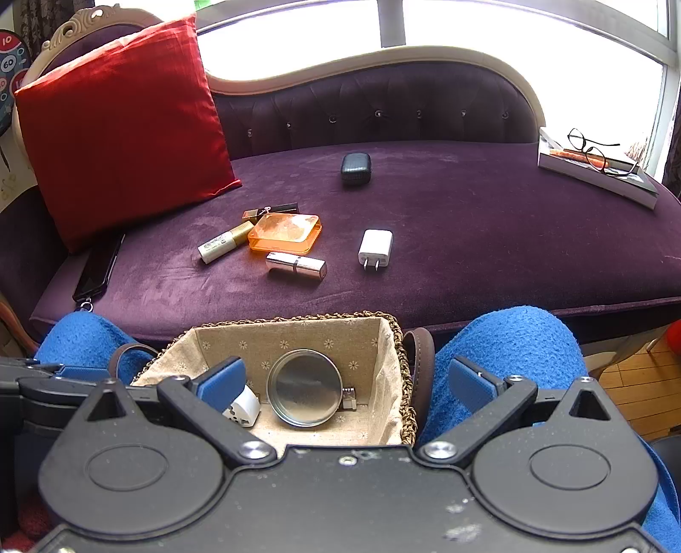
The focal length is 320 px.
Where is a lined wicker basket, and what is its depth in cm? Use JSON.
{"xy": [390, 370], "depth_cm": 22.8}
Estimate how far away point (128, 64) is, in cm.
34.4
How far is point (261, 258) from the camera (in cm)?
37.4
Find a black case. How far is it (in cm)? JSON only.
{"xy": [356, 168], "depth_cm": 46.2}
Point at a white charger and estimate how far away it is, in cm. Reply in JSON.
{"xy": [376, 247], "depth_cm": 33.9}
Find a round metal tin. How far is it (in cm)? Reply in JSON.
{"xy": [304, 387], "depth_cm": 29.5}
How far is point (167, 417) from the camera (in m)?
0.08
